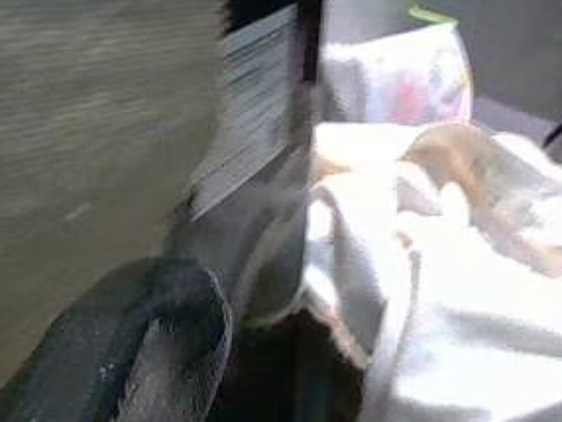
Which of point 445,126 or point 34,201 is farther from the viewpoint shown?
point 445,126

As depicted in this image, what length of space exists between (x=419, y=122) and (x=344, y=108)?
77mm

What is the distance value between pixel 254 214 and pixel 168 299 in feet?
0.662

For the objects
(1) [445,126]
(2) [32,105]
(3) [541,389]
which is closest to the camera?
(2) [32,105]

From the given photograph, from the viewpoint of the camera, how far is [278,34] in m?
0.251

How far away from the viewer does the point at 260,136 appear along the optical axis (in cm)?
26.1

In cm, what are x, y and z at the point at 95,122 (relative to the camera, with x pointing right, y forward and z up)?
(-4.0, 17.4, 1.9)

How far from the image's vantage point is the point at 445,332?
0.336 metres

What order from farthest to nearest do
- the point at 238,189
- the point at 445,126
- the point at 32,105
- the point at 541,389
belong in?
the point at 445,126
the point at 541,389
the point at 238,189
the point at 32,105

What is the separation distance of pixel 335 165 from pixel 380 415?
12.7cm

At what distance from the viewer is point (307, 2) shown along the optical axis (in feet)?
0.874

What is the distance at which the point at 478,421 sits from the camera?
12.19 inches

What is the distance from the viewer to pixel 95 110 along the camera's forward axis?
173 millimetres

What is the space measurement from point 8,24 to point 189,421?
0.089m

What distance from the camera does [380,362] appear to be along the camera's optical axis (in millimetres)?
343

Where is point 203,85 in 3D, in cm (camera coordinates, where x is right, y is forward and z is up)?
(-1.9, 20.2, 3.2)

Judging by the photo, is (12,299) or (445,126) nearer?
(12,299)

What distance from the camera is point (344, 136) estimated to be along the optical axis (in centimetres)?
41.5

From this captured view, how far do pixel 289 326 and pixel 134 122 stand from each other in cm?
21.2

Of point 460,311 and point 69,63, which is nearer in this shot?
point 69,63

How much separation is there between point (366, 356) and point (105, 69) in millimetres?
228

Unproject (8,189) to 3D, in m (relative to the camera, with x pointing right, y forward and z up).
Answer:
(-0.053, 0.161, 0.004)

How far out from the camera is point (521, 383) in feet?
1.042
